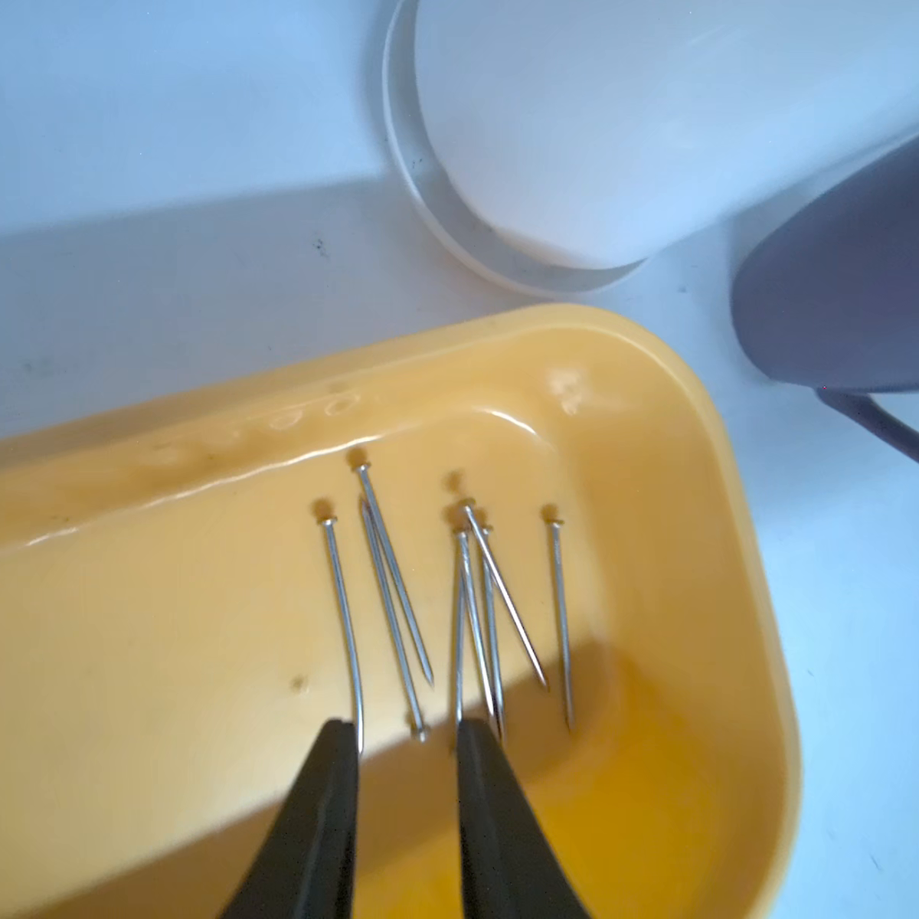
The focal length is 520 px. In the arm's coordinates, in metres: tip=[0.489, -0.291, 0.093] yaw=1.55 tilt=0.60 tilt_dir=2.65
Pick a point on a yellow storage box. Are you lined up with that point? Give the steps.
Yellow storage box: at (737, 557)
Spot straight below the gripper: (346, 630)
Gap right in the picture ≈ 0.090 m
Gap up in the picture ≈ 0.026 m
Picture right, in the arm's axes = (cos(yaw), sin(yaw)) = (cos(1.55), sin(1.55)) = (0.021, 1.000)
Picture up, in the arm's axes = (-sin(yaw), cos(yaw)) = (-1.000, 0.021)
Move = gap right × picture right + gap up × picture up = 0.090 × (0.021, 1.000) + 0.026 × (-1.000, 0.021) = (-0.024, 0.091) m
Goal = tip + move = (0.489, -0.291) + (-0.024, 0.091) = (0.465, -0.200) m
Distance to move = √((-0.024)² + 0.091²) = 0.094 m
Lined up (within 0.02 m)? 0.094 ≥ 0.02, so no
